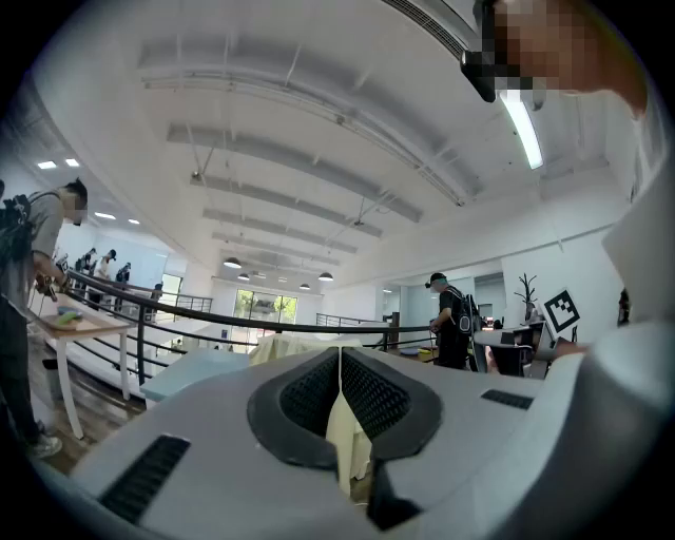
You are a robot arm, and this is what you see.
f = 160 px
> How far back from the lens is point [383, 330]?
approx. 6.9 feet
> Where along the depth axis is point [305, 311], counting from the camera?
approx. 23.3 feet
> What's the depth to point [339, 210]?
approx. 13.7 feet
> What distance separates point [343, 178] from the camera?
approx. 9.6 feet
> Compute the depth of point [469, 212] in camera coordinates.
approx. 9.4 feet
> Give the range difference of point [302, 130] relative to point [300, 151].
approx. -1.3 feet
